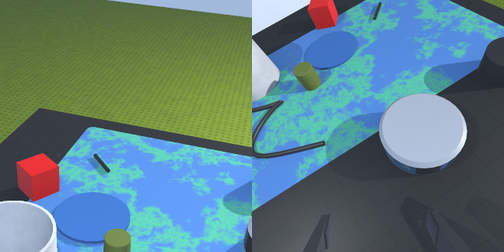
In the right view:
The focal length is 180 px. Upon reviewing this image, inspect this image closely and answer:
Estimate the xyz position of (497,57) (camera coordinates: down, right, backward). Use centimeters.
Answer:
(-7.6, 13.2, -20.7)

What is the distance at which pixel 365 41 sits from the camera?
1.020 ft

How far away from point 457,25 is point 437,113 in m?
0.191

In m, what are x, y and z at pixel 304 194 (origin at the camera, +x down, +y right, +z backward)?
(0.080, -0.086, -0.201)

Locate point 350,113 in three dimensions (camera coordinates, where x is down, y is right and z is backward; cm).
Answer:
(-1.7, -3.9, -24.4)

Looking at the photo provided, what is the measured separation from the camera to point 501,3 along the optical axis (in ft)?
5.295

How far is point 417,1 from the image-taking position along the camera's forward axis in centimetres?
33.8

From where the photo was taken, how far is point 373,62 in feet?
0.929

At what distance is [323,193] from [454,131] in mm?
153

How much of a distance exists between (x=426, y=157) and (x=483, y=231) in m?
0.080

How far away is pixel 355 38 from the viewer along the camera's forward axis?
1.028ft

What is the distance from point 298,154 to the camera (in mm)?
228

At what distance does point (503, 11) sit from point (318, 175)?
362 millimetres

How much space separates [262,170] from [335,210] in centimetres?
11.7

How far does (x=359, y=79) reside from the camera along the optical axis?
0.271 m

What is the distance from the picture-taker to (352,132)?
9.03 inches

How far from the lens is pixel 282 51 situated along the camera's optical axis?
1.128 ft
